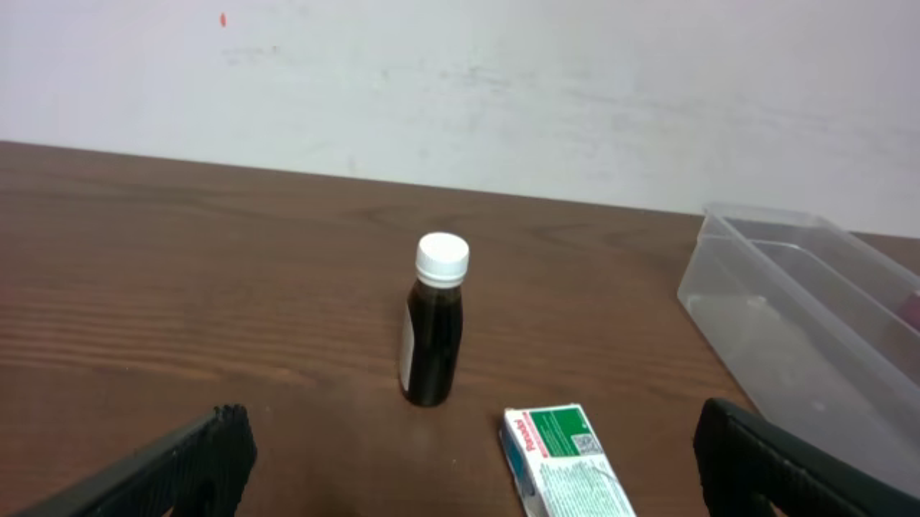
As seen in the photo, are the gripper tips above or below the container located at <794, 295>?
Below.
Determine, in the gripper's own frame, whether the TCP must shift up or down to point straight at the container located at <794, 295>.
Down.
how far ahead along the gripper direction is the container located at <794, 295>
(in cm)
20 centimeters.
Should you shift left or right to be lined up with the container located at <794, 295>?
Right.
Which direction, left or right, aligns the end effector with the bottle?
Left.
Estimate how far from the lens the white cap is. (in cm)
26 centimeters.
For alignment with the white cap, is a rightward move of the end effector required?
No.
